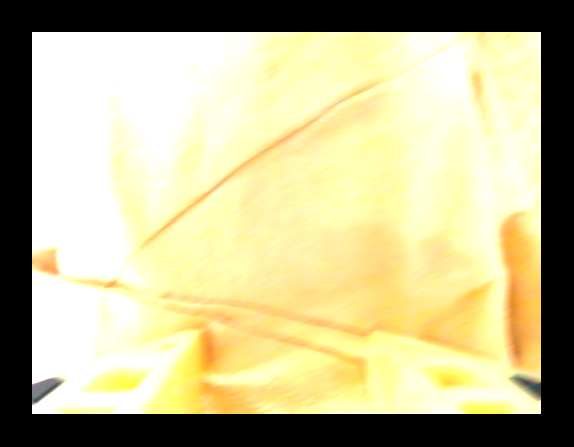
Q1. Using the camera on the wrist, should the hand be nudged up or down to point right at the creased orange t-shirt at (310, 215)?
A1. Up.

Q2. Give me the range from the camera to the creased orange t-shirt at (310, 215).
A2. Roughly 3.6 inches.

